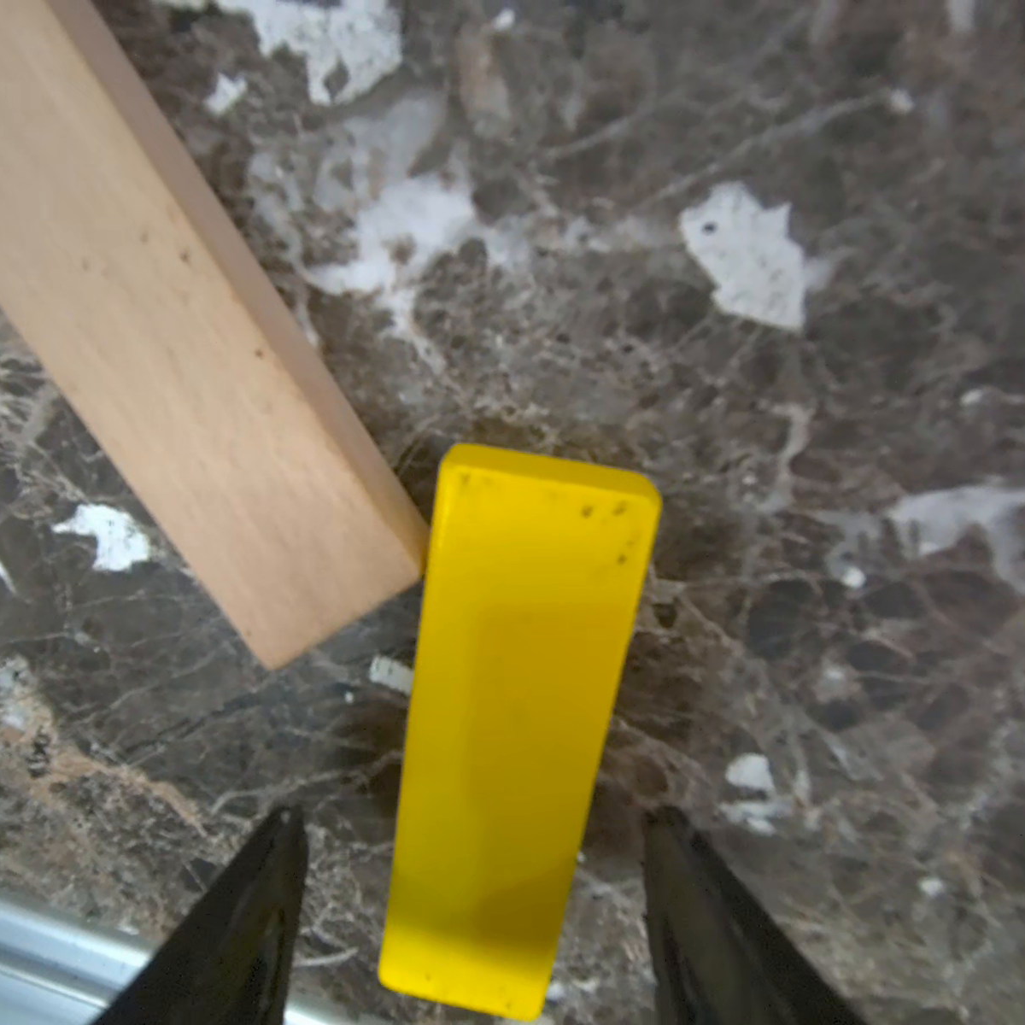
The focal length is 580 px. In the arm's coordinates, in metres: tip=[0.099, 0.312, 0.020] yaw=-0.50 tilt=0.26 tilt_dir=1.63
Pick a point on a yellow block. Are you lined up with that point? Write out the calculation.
Yellow block: pixel (521, 710)
Spot straight below the gripper: (474, 841)
Error right in the image: about 0.007 m
Error up in the image: about 0.024 m
Image right, in the arm's axes = (cos(yaw), sin(yaw)) = (cos(-0.50), sin(-0.50)) = (0.878, -0.479)
Image up, in the arm's axes = (-sin(yaw), cos(yaw)) = (0.479, 0.878)
Move = error right * image right + error up * image up = 0.007 * (0.878, -0.479) + 0.024 * (0.479, 0.878) = (0.018, 0.018) m
Goal = tip + move = (0.099, 0.312) + (0.018, 0.018) = (0.117, 0.330) m
Distance to move = sqrt(0.018^2 + 0.018^2) = 0.025 m
Lined up (within 0.02 m)? 0.025 >= 0.02, so no
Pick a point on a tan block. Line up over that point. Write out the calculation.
Tan block: pixel (127, 327)
Spot straight below the gripper: (474, 841)
Error right in the image: about -0.047 m
Error up in the image: about 0.076 m
Image right, in the arm's axes = (cos(yaw), sin(yaw)) = (cos(-0.50), sin(-0.50)) = (0.878, -0.479)
Image up, in the arm's axes = (-sin(yaw), cos(yaw)) = (0.479, 0.878)
Move = error right * image right + error up * image up = -0.047 * (0.878, -0.479) + 0.076 * (0.479, 0.878) = (-0.005, 0.089) m
Goal = tip + move = (0.099, 0.312) + (-0.005, 0.089) = (0.094, 0.401) m
Distance to move = sqrt((-0.005)^2 + 0.089^2) = 0.089 m
Lined up to begin with (within 0.02 m)? 0.089 >= 0.02, so no
